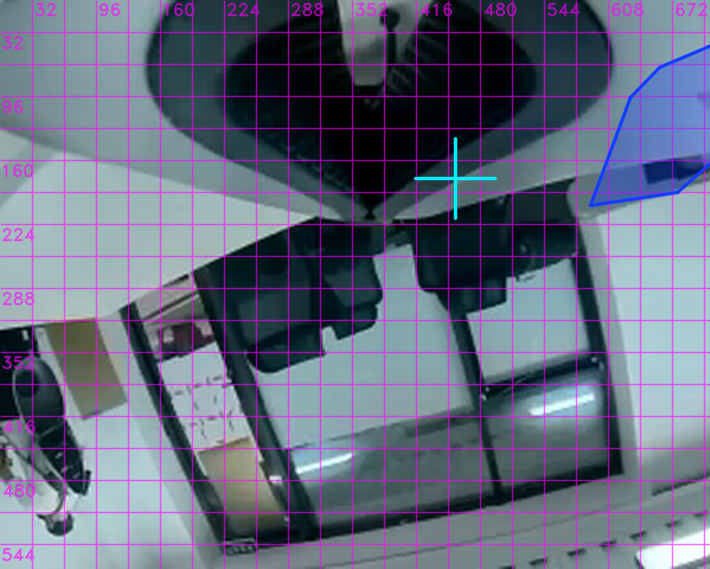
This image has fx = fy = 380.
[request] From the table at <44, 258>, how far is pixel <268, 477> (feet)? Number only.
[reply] 9.2
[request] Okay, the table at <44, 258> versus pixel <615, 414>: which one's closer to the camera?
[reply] table at <44, 258>
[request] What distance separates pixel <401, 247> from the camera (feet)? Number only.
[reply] 8.8
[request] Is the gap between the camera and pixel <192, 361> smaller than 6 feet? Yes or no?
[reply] no
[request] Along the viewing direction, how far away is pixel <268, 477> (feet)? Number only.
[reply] 9.2
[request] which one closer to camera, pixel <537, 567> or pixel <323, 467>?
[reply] pixel <537, 567>
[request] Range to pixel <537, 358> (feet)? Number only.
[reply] 8.1
